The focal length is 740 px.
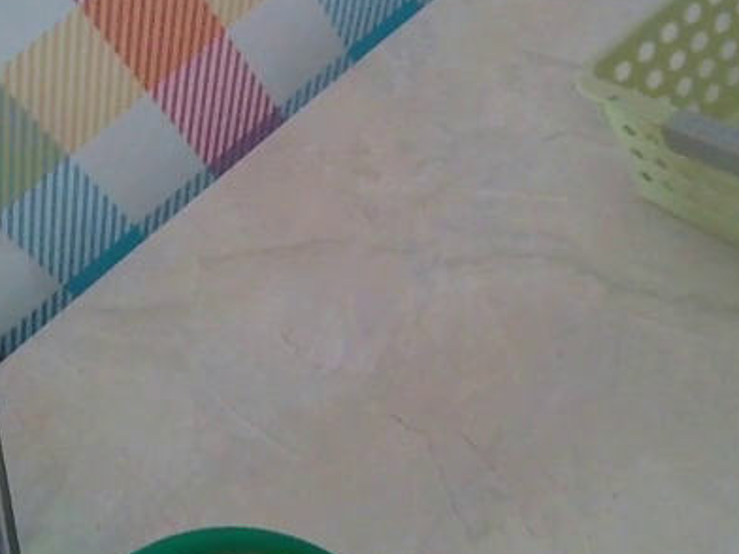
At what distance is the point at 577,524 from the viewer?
0.29 meters

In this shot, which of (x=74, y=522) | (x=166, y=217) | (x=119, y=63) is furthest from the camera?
(x=166, y=217)

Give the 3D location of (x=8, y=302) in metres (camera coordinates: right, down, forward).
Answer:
(-0.327, 0.023, 0.658)

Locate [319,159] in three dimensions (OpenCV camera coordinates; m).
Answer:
(-0.039, -0.091, 0.581)

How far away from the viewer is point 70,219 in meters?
0.66

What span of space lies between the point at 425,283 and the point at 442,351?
0.05 m

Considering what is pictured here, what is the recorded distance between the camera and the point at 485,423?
34.7 cm

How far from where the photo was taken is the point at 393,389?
0.39m

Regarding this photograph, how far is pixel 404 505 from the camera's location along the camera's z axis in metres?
0.34

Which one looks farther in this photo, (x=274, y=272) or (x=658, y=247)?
(x=274, y=272)

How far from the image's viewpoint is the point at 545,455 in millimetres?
321

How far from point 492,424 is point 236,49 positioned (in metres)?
0.46

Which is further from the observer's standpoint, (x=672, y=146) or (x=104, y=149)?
(x=104, y=149)

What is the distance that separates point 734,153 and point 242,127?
506 mm

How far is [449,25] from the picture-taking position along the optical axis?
62.7cm

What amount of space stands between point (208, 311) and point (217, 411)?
0.10m

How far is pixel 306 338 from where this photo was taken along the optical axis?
1.469 feet

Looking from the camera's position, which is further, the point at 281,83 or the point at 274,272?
the point at 281,83

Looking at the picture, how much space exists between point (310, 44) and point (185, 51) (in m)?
0.12

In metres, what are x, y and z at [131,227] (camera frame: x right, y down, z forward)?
(-0.222, -0.046, 0.687)

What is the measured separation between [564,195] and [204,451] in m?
0.25

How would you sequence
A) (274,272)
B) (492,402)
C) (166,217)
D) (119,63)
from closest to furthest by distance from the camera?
1. (492,402)
2. (274,272)
3. (119,63)
4. (166,217)

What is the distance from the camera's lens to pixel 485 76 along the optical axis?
1.798ft
